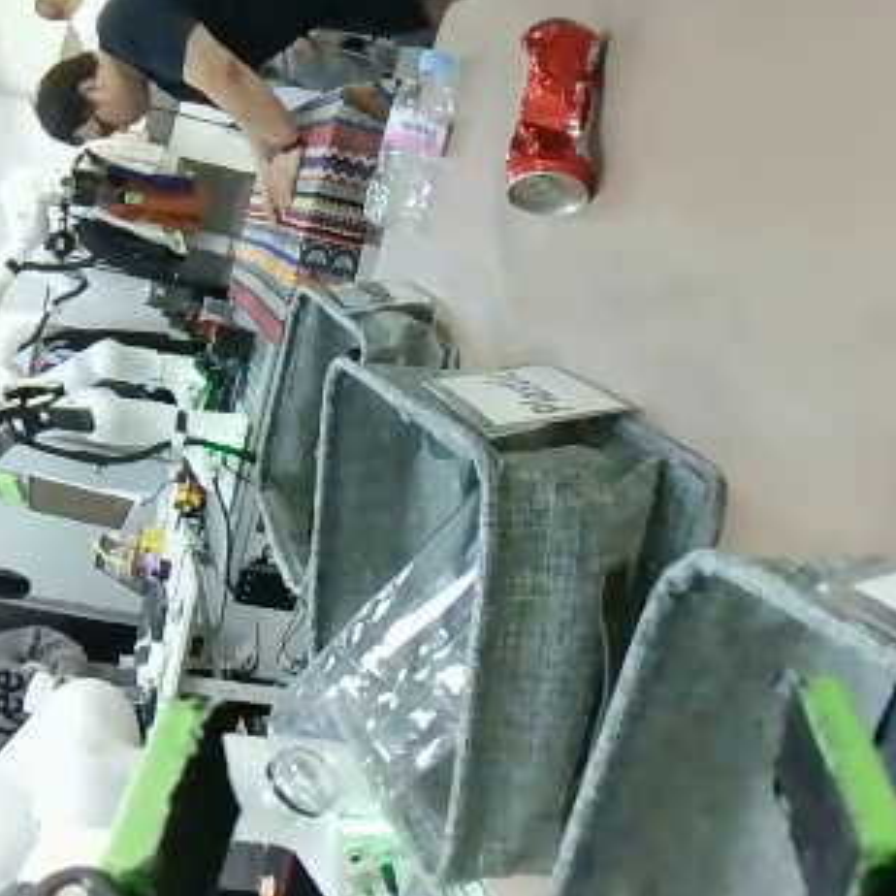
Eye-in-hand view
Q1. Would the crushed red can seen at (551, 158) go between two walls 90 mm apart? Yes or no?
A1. Yes.

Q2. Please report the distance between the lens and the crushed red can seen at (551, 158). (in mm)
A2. It's 621 mm away.

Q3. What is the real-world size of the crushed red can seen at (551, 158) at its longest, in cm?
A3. I make the crushed red can seen at (551, 158) about 12.7 cm.

